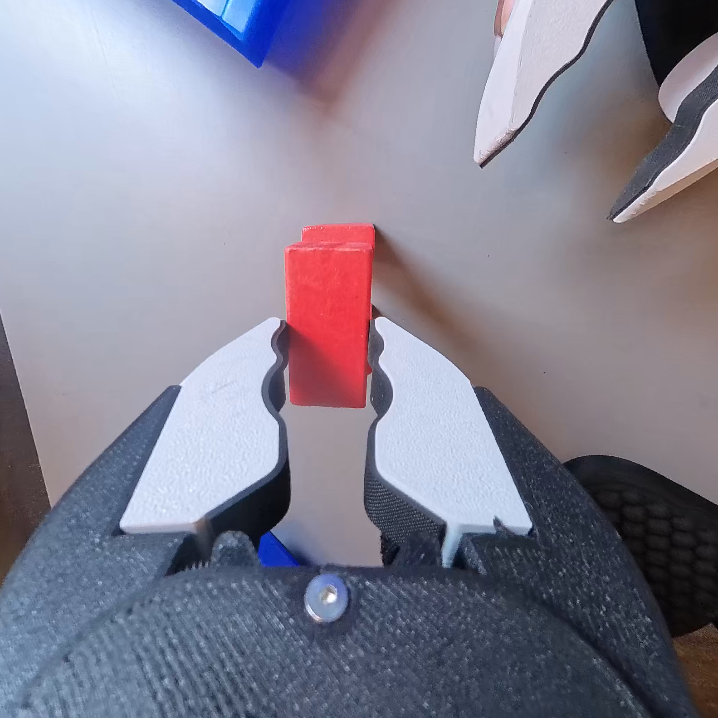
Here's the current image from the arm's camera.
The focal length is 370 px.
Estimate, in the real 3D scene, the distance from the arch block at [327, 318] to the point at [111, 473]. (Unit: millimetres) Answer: 81 millimetres
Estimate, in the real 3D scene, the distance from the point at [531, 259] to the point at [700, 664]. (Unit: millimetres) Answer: 2075 millimetres
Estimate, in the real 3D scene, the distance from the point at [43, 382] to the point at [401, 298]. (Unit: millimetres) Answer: 294 millimetres
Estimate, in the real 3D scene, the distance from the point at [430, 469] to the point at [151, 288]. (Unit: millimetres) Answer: 250 millimetres
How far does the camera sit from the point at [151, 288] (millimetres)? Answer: 249 millimetres
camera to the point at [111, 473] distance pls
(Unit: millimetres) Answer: 68 millimetres
